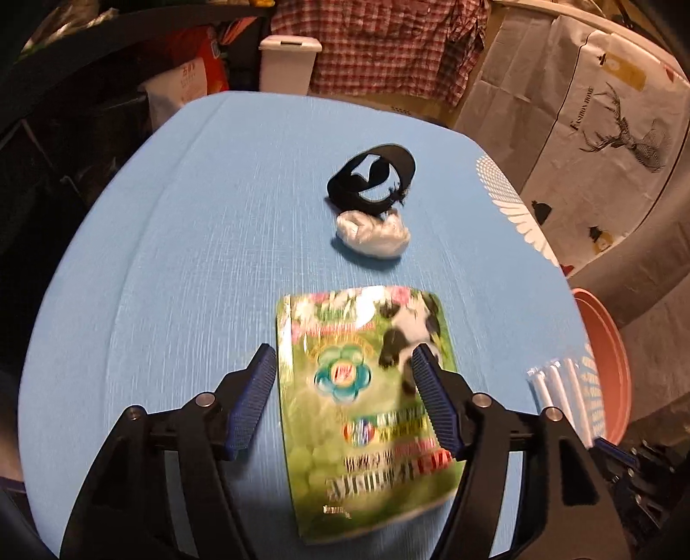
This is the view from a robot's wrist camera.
**Please estimate how far the spot at x=386, y=348 lies from the spot at x=237, y=457. (Unit: cm) Digits only.**
8.8

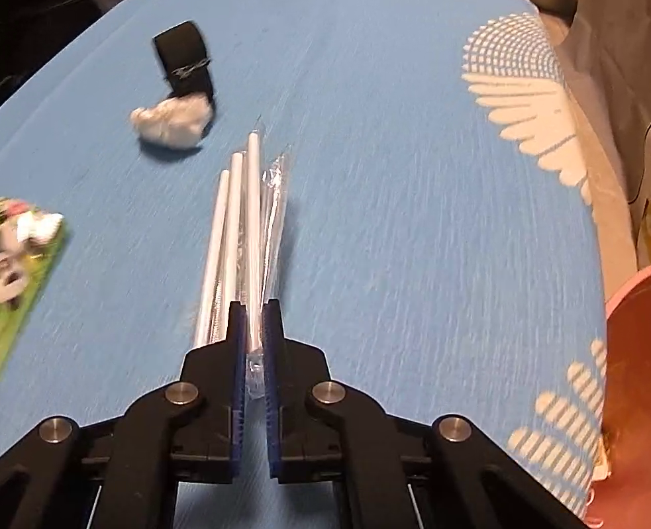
**Please estimate how far the spot at x=558, y=339 lies from the spot at x=212, y=105. (Unit: cm) Digits only.**
22.8

